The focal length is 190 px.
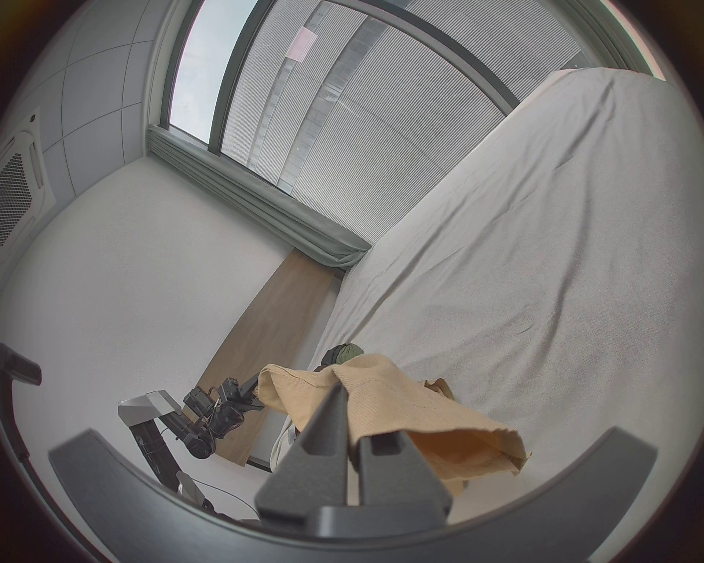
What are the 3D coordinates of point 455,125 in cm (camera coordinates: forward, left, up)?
(80.7, -59.5, 90.1)

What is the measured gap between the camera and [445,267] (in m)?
0.498

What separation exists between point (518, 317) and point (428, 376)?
205mm

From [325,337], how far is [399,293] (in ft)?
1.925

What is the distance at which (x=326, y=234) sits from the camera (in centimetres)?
136.9

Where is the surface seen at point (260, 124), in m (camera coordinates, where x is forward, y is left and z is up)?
(1.061, 0.674, 1.162)

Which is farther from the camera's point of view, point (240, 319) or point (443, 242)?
point (240, 319)

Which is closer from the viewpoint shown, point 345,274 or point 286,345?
point 286,345

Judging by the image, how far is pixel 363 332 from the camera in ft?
2.333

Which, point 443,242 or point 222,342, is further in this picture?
point 222,342

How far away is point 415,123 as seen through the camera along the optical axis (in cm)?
87.3

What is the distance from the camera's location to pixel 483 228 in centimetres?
42.9

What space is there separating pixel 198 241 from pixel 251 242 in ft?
1.314

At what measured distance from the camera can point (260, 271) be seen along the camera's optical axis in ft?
4.152

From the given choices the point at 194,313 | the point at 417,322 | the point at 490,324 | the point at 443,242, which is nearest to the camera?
the point at 490,324

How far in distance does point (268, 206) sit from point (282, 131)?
56.2cm

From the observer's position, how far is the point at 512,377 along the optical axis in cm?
20.2

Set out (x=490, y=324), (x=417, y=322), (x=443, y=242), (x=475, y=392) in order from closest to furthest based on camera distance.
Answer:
(x=475, y=392) < (x=490, y=324) < (x=417, y=322) < (x=443, y=242)

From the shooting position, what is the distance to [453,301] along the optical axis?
1.311 feet

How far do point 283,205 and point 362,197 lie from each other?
0.573 meters

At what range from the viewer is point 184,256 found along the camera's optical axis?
3.334ft

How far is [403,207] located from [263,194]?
1019 millimetres

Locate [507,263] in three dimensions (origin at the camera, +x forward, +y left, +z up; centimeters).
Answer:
(31.3, -31.3, 3.8)
